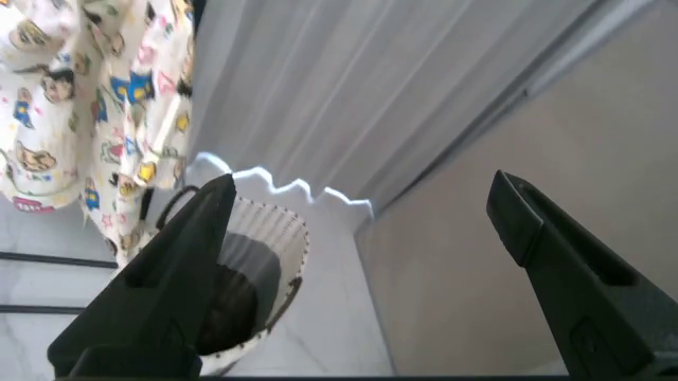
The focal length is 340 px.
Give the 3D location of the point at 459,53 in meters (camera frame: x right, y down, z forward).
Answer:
(0.472, -0.518, 1.288)

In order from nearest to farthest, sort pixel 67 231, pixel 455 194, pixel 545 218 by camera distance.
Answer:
1. pixel 545 218
2. pixel 67 231
3. pixel 455 194

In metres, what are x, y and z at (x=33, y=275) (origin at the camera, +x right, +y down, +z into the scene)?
(-0.828, 0.237, 0.927)

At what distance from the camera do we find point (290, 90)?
127.0 cm

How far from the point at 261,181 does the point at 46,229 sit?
788mm

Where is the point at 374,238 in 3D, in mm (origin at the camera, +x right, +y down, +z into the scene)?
(190, 234, 1644)

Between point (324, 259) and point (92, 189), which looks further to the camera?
point (324, 259)

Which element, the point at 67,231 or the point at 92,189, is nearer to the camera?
the point at 92,189

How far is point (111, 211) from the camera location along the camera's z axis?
22.51 inches

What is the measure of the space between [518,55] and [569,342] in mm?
1416

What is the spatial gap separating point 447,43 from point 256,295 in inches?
43.68

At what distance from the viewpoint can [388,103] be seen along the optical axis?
141.3cm

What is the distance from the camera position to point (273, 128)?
54.85 inches

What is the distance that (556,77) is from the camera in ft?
3.873

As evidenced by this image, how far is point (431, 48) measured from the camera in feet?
4.134

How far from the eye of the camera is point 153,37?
327 millimetres

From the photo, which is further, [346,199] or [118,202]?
[346,199]

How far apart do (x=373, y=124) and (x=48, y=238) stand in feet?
3.946

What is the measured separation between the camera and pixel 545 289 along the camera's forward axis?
0.179 meters

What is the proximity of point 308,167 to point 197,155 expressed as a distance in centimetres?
48.8

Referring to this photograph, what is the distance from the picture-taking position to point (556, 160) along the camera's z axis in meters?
1.085

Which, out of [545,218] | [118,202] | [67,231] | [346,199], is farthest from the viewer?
[346,199]

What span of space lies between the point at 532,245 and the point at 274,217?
0.822m
